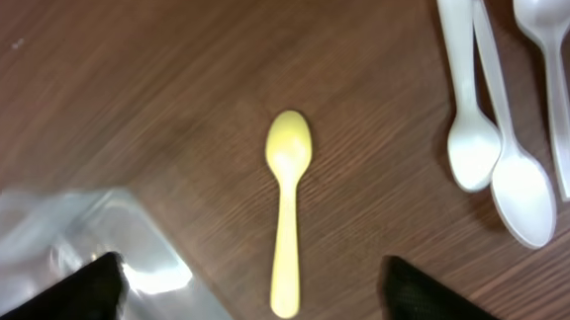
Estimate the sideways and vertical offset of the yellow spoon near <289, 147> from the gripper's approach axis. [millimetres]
Right 26 mm, down 23 mm
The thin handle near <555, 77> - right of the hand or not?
Yes
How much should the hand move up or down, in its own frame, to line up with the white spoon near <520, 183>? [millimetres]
Down 34 mm
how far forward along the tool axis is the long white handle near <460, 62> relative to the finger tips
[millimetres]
Roughly 151 mm
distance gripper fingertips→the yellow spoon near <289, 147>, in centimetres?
Roughly 14.6 cm
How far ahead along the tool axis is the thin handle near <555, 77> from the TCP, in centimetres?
Roughly 13.8 cm
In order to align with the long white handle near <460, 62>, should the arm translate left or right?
Right
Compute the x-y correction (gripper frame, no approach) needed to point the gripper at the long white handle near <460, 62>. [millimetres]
Right 140 mm, up 37 mm
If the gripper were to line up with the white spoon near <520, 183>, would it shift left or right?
Right
